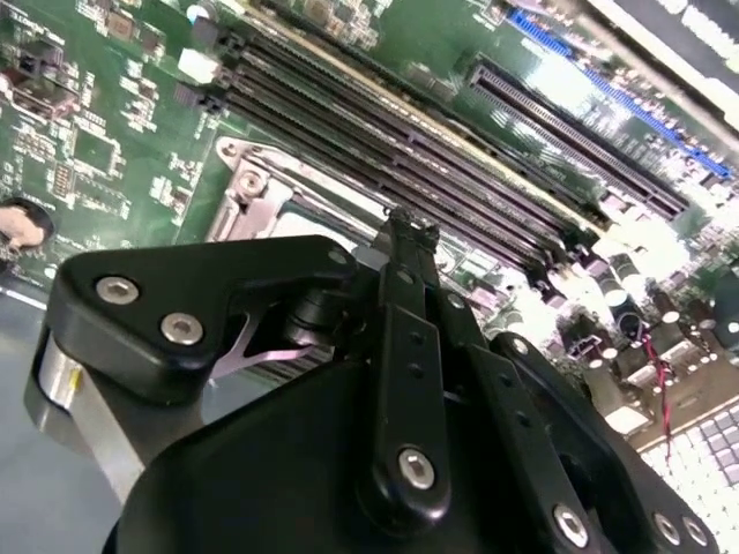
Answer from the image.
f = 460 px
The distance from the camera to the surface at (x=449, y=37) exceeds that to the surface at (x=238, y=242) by 4 centimetres.
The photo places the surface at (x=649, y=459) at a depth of 19 centimetres.
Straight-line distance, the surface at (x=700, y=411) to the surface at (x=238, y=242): 19 centimetres.
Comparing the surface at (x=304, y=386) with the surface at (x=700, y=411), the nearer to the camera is the surface at (x=304, y=386).
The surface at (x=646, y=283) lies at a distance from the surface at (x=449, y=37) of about 13 centimetres.
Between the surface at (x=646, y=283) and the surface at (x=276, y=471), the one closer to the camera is the surface at (x=276, y=471).
